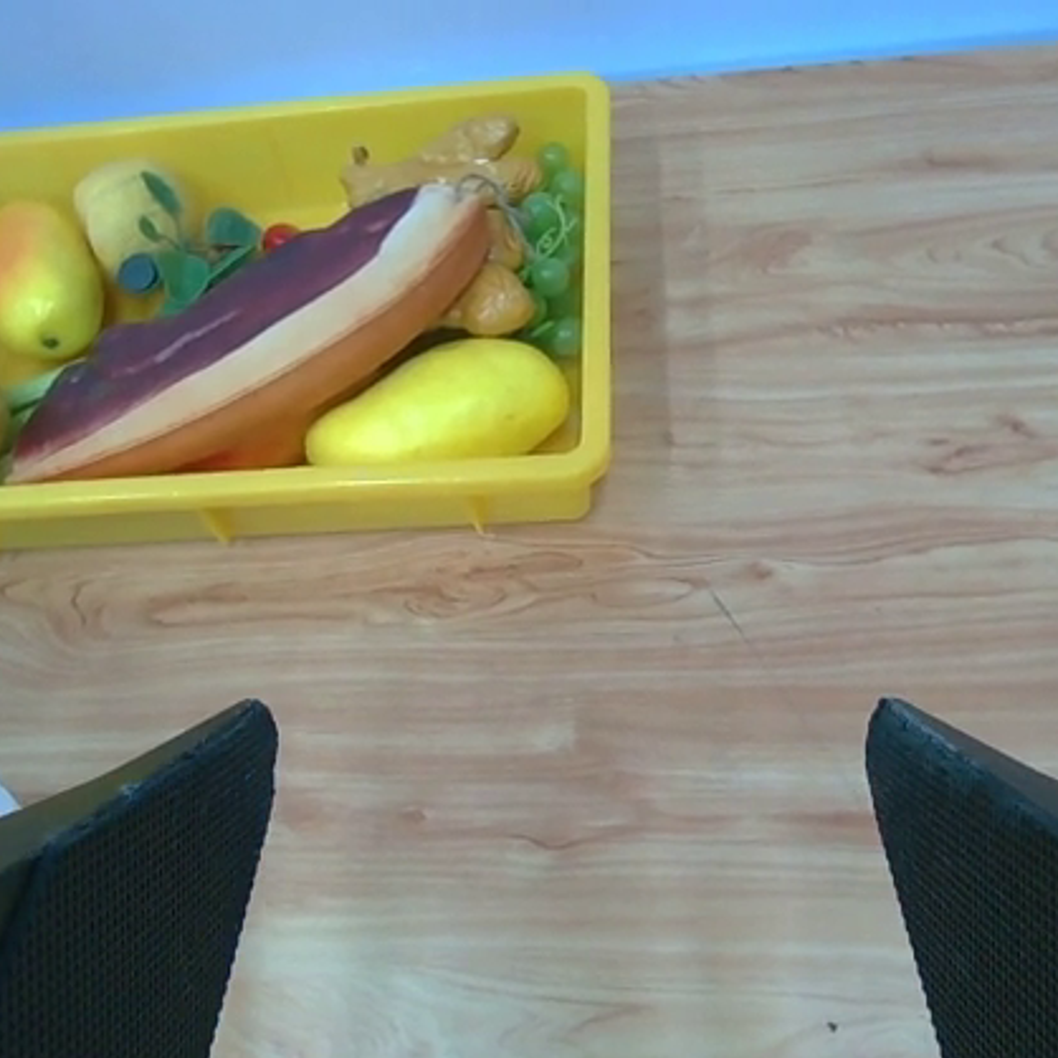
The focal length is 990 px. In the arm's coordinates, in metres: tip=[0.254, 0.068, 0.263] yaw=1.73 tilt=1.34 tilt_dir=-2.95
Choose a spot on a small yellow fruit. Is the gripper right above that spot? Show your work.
Small yellow fruit: at (479, 398)
Going straight down, the gripper lands at: (661, 957)
Offset right in the picture: about -0.067 m
Offset up in the picture: about 0.224 m
Picture right, in the arm's axes = (cos(yaw), sin(yaw)) = (cos(1.73), sin(1.73)) = (-0.159, 0.987)
Picture up, in the arm's axes = (-sin(yaw), cos(yaw)) = (-0.987, -0.159)
Move = offset right * picture right + offset up * picture up = -0.067 * (-0.159, 0.987) + 0.224 * (-0.987, -0.159) = (-0.210, -0.102) m
Target = tip + move = (0.254, 0.068) + (-0.210, -0.102) = (0.044, -0.034) m
Length of the move = sqrt((-0.210)^2 + (-0.102)^2) = 0.233 m
Lined up (within 0.02 m)? 0.233 >= 0.02, so no
